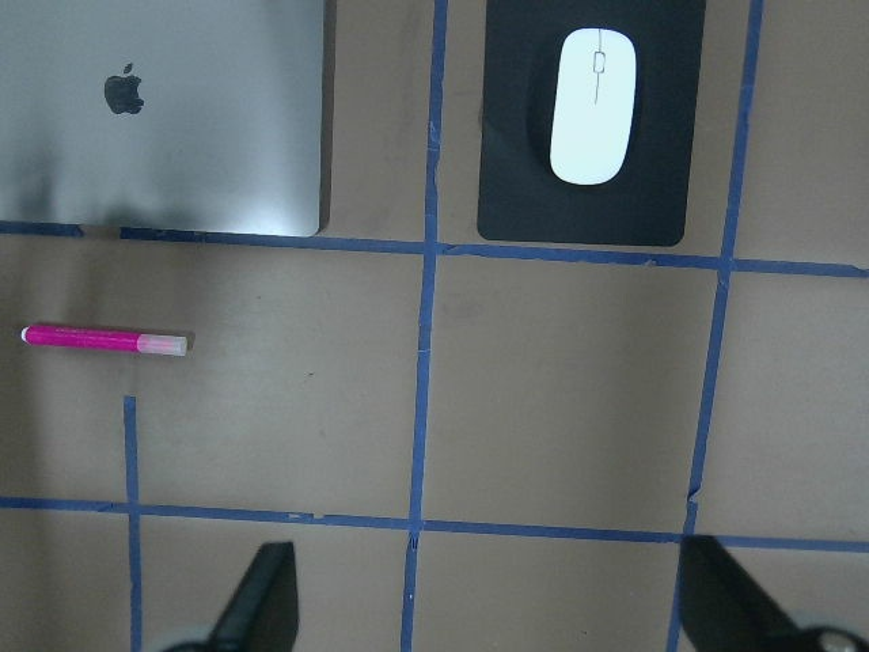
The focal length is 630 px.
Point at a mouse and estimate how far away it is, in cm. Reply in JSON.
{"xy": [592, 116], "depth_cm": 46.9}
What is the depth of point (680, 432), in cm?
53.5
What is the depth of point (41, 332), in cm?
51.3
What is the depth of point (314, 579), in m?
0.563
